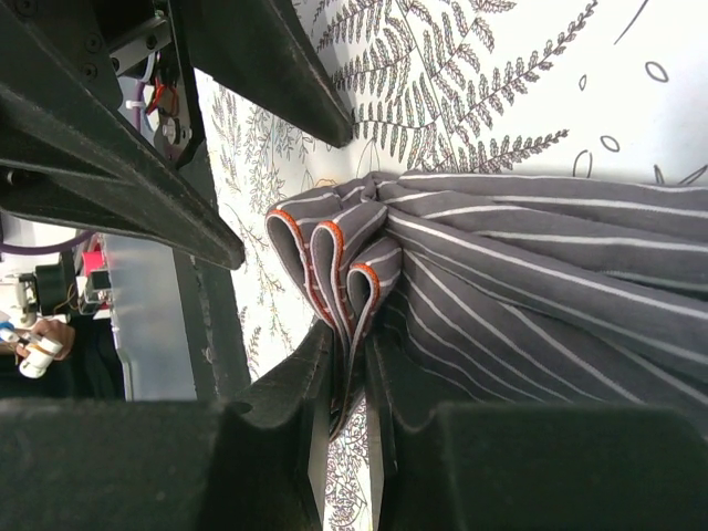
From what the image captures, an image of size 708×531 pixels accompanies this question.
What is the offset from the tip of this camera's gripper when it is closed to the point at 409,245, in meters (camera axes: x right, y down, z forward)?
(0.018, -0.027, -0.019)

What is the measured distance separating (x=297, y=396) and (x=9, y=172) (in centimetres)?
12.0

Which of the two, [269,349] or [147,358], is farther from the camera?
[147,358]

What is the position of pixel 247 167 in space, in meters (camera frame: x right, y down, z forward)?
(-0.060, -0.057, 0.243)

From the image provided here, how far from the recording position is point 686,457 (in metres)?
0.031

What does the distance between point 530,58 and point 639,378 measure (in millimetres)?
80

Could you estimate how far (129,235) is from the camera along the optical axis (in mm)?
136

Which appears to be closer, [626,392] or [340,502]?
[626,392]

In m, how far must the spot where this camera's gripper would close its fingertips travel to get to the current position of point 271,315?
0.099

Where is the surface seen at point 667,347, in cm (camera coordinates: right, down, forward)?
(6.0, 1.5, 8.2)

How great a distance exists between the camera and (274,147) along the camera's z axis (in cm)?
21.6

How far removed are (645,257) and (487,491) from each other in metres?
0.073

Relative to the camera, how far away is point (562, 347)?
0.099 m

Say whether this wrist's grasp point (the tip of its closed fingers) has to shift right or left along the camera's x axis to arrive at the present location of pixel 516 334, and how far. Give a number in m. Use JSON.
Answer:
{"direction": "right", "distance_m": 0.041}

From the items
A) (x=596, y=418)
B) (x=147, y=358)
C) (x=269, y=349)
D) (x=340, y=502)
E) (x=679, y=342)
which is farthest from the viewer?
(x=147, y=358)

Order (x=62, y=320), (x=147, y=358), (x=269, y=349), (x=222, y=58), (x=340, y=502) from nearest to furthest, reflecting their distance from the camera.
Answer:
(x=222, y=58)
(x=340, y=502)
(x=269, y=349)
(x=147, y=358)
(x=62, y=320)

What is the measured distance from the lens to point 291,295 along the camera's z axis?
21.8cm

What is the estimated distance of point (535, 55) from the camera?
0.352ft

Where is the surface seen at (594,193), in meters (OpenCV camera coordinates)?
(0.053, -0.017, 0.094)

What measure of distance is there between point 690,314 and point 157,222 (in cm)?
13.2

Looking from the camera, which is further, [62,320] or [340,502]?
[62,320]

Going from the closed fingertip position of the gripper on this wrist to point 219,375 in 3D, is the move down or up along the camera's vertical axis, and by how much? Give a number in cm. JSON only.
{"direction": "down", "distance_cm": 5.7}

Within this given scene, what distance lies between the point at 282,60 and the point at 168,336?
1.116 feet

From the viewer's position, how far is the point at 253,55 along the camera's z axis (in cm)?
15.7

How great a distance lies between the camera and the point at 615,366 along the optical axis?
0.302ft

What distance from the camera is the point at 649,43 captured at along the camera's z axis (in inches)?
3.48

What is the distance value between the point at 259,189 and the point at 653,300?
19.2 centimetres
